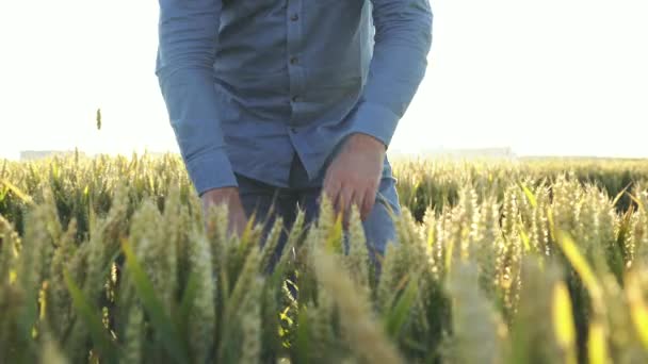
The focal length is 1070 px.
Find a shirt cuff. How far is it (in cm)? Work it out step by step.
Location: (211, 171)
Edges: (188, 171), (233, 172)
Apparent span = sqrt((233 - 188)^2 + (172 - 171)^2) = 45 px
Physical span ≈ 10.0 cm
Depth = focal length * physical span / apparent span = 1070 * 10.0 / 45 = 237.8 cm
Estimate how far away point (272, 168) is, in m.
2.896
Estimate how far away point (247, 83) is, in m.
2.918
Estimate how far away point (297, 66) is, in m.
2.805
